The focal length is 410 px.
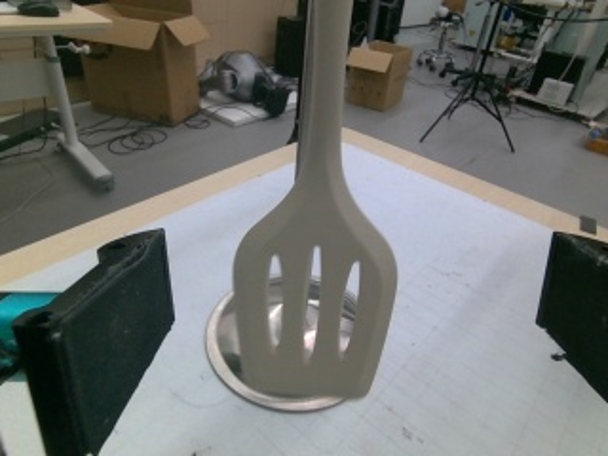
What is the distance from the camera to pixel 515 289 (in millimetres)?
429

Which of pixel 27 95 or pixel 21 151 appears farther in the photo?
pixel 21 151

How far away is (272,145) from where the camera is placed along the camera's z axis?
2184 mm

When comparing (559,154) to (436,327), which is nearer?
(436,327)

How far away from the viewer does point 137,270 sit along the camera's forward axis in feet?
0.241

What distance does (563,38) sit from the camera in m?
3.117

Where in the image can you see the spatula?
(318, 276)

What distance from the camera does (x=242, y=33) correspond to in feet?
9.607

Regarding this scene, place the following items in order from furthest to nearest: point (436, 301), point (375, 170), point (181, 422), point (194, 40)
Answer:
point (194, 40) > point (375, 170) > point (436, 301) > point (181, 422)

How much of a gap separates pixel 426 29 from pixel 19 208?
15.221 ft

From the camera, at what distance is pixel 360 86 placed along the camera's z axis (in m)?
2.792

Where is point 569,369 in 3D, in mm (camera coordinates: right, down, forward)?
(229, 122, 348)

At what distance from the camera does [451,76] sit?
12.365 feet

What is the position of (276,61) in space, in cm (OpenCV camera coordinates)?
(-21.0, -127.8, 317.0)

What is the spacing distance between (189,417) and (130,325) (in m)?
0.252

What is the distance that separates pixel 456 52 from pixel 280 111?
2.879 metres

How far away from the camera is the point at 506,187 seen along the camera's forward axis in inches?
80.94

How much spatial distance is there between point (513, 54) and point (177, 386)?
480.9 cm
